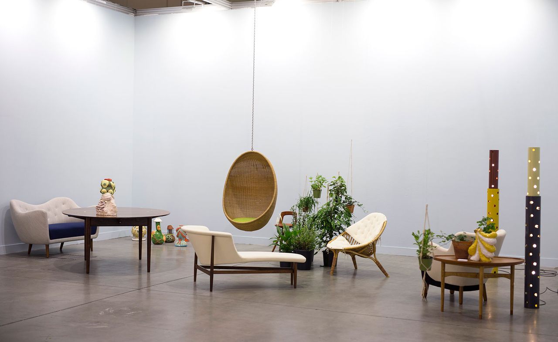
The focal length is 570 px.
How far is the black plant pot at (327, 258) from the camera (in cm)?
792.2
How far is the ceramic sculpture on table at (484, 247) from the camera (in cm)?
530.9
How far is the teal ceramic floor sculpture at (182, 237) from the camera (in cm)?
968.8
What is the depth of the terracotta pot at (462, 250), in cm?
546.1
